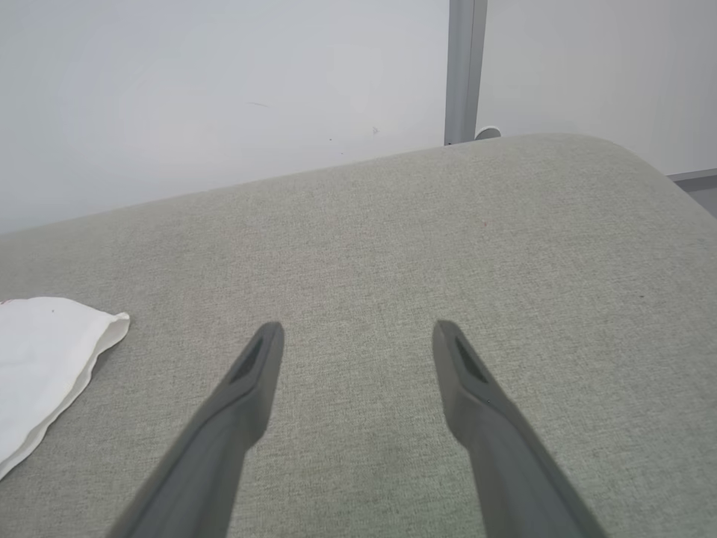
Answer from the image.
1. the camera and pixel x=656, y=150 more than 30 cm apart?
yes
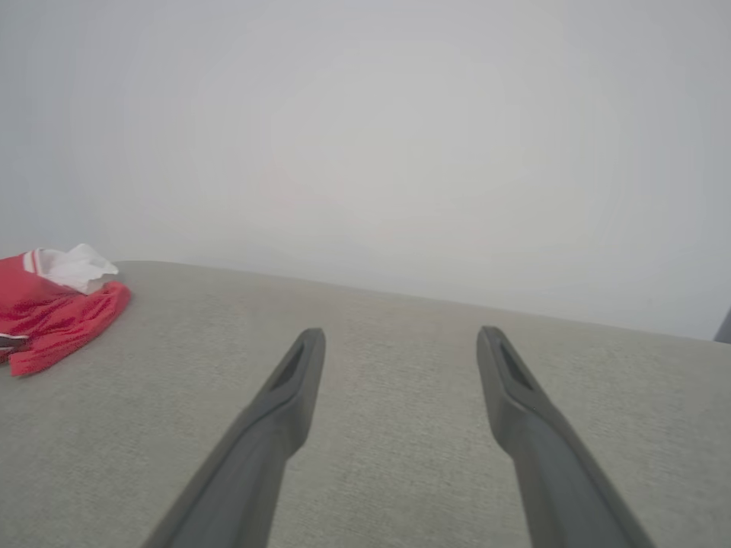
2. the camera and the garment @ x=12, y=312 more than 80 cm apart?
no
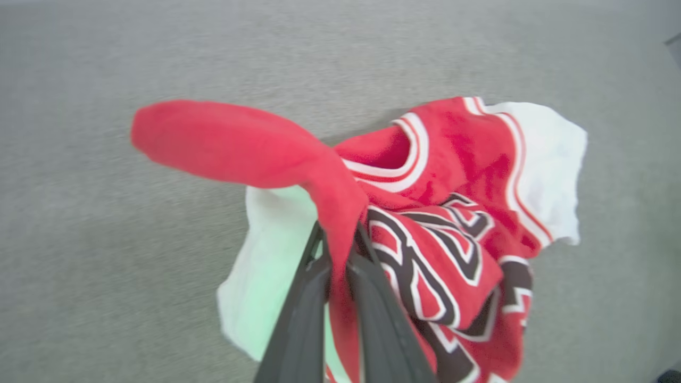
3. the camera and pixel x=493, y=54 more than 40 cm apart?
no
